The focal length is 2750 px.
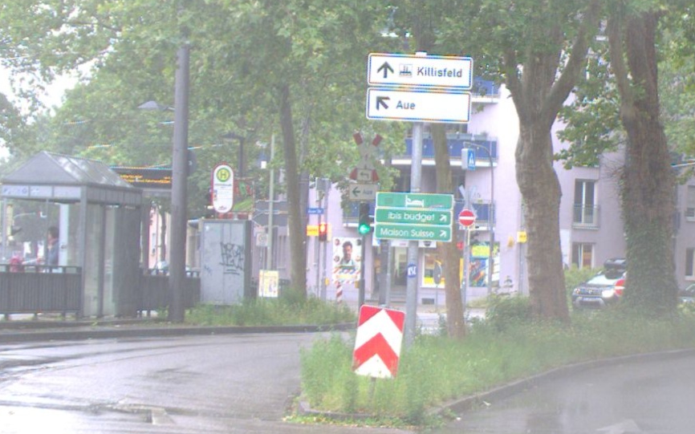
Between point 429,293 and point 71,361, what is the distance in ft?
26.7

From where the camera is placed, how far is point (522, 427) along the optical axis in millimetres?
35638

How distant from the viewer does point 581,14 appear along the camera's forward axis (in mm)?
42065

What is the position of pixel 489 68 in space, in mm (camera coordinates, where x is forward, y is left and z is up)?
(35661, -1832, 1915)

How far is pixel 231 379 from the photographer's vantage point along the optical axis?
3548 cm

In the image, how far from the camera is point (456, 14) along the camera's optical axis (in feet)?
117

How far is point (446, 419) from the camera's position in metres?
29.8

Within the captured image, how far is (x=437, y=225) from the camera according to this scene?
117ft

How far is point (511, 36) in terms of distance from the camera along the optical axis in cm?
4090

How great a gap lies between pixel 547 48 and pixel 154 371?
884cm

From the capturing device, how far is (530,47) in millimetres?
39820

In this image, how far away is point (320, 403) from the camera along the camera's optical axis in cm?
3188

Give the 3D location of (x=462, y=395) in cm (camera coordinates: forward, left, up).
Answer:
(3203, -135, -207)

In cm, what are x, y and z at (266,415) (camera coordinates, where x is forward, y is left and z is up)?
(3034, 90, -217)
